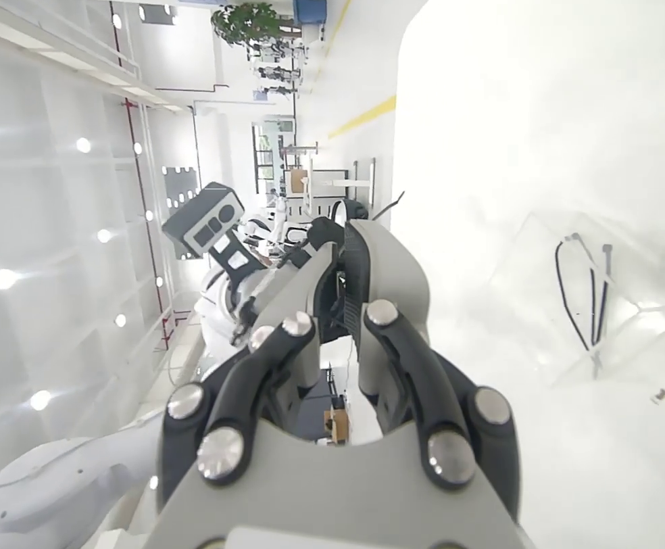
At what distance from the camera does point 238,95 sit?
5786mm

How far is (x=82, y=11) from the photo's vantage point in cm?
450.5

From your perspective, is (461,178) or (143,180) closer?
(461,178)

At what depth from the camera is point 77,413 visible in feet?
13.533

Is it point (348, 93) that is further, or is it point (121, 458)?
point (348, 93)

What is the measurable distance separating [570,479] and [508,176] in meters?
0.265

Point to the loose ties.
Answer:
(582, 293)

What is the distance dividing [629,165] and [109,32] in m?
7.672

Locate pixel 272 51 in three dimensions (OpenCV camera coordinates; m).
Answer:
(-1.080, -4.051, 5.003)

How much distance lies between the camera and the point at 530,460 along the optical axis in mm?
304

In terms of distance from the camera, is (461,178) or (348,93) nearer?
(461,178)

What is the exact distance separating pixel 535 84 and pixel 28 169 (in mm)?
5451

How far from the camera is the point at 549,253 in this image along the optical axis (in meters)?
0.252

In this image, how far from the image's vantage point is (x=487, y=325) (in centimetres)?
34.5

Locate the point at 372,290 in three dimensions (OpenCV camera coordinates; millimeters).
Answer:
(13, 4, 99)

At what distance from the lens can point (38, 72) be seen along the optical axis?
402.8 centimetres

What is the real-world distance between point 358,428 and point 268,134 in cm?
535.8

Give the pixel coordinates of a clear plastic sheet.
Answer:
(629,312)

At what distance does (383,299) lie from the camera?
9.1 centimetres
